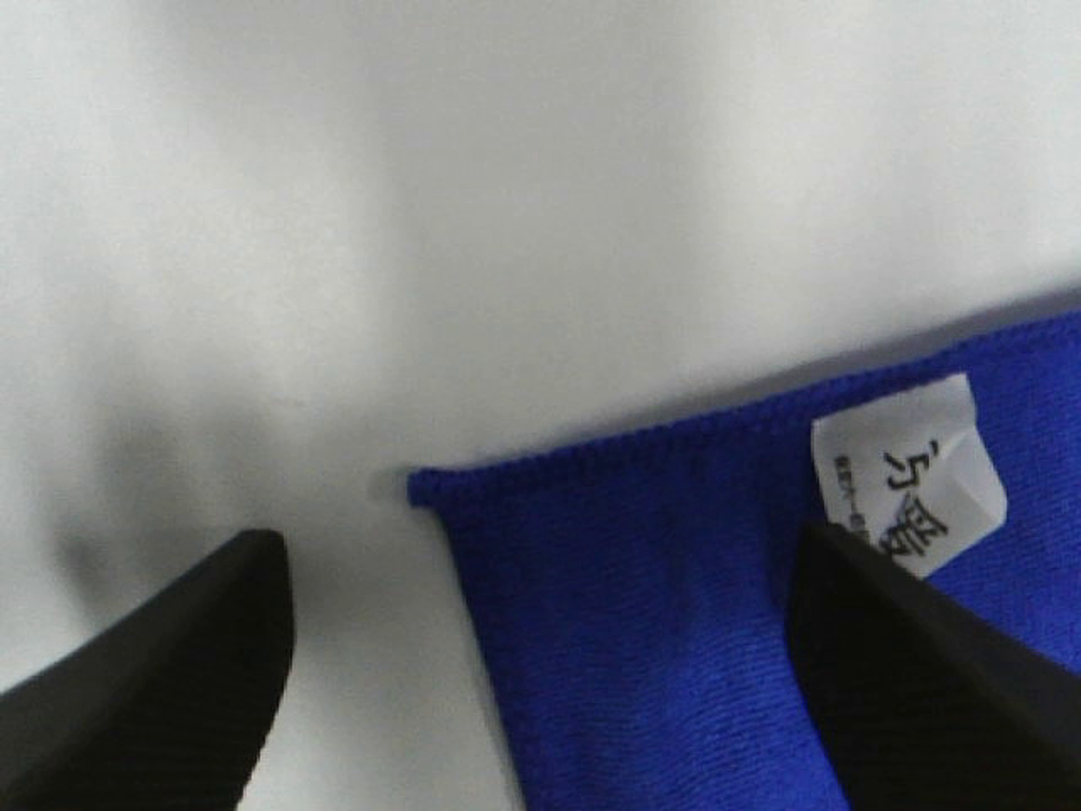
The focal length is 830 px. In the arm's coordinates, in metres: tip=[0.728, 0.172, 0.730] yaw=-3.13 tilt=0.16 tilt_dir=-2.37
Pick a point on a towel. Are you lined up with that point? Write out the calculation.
Towel: at (678, 610)
Going straight down, the gripper lands at: (536, 587)
Offset right in the image ≈ 0.020 m
Offset up in the image ≈ -0.003 m
Image right, in the arm's axes = (cos(yaw), sin(yaw)) = (cos(-3.13), sin(-3.13)) = (-1.000, -0.012)
Image up, in the arm's axes = (-sin(yaw), cos(yaw)) = (0.012, -1.000)
Move = offset right × image right + offset up × image up = 0.020 × (-1.000, -0.012) + (-0.003) × (0.012, -1.000) = (-0.020, 0.003) m
Goal = tip + move = (0.728, 0.172) + (-0.020, 0.003) = (0.708, 0.175) m
Distance to move = √((-0.020)² + 0.003²) = 0.02022 m
Lined up (within 0.02 m)? 0.02022 ≥ 0.02, so no
